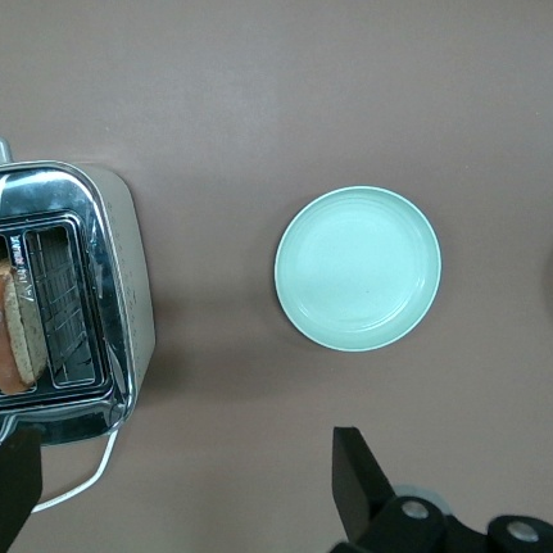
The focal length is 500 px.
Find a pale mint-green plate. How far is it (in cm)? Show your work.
Pixel: (359, 252)
Opposite edges: (275, 268), (440, 268)
Apparent span = 440 − 275 = 165 px
Actual span ≈ 19.7 cm
Distance = focal length × actual span ÷ apparent span = 500 × 19.7 ÷ 165 = 59.7 cm
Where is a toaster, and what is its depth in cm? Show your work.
Pixel: (59, 222)
Opposite edges: (20, 161), (71, 440)
Apparent span = √((71 − 20)² + (440 − 161)²) = 284 px
Actual span ≈ 24.5 cm
Distance = focal length × actual span ÷ apparent span = 500 × 24.5 ÷ 284 = 43.1 cm
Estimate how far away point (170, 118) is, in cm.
57.8
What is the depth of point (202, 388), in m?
0.623
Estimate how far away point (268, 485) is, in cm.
64.3
